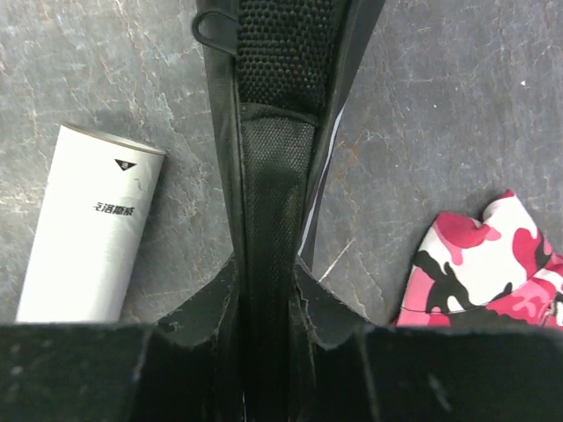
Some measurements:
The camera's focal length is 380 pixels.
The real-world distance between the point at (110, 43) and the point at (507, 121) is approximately 35.5 centimeters.
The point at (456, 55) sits 33.9 centimeters from the camera.
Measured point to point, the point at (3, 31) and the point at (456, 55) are 35.3 centimeters apart.
